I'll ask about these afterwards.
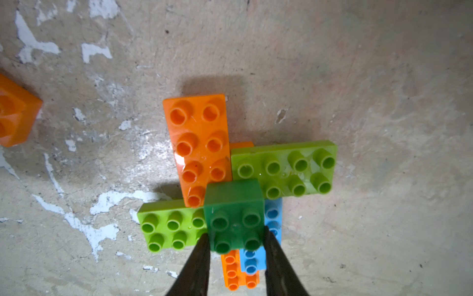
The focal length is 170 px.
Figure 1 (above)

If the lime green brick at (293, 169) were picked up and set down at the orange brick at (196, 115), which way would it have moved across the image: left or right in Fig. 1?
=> left
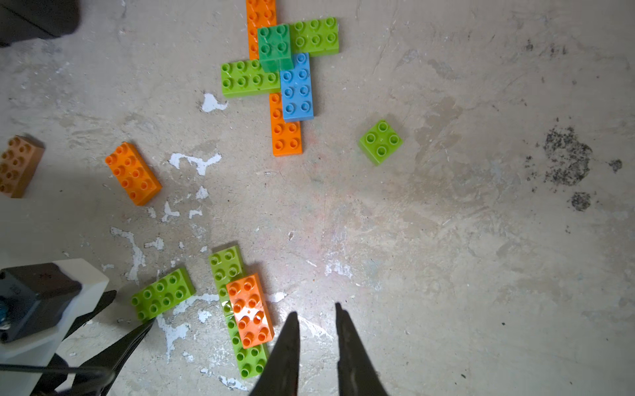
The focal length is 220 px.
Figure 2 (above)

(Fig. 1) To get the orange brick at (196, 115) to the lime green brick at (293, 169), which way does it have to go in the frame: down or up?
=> down
